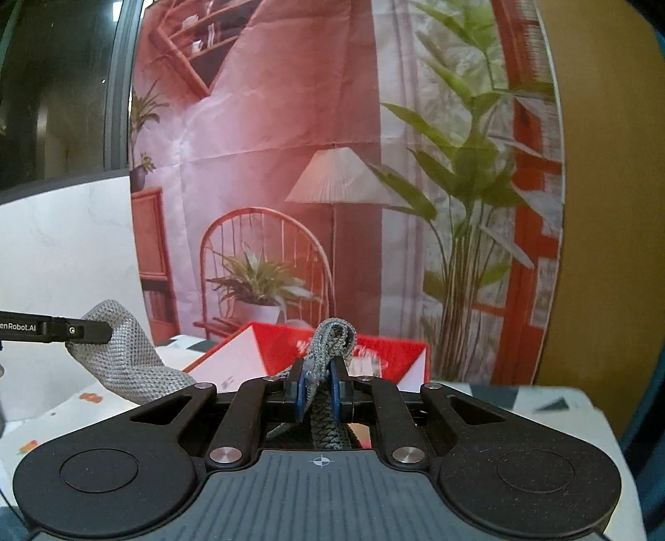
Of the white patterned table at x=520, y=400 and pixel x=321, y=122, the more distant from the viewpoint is pixel x=321, y=122.
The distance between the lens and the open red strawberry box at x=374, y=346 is 47.5 cm.
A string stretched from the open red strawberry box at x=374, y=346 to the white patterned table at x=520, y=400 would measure 31.7 cm.
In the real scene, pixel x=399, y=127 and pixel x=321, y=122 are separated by 17.6 cm, point to point.
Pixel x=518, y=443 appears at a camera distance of 5.3 cm.
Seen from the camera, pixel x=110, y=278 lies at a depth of 110.8 cm.
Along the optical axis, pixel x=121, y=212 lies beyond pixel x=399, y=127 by 51.8 cm.
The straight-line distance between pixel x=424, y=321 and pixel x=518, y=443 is 65.0 cm.
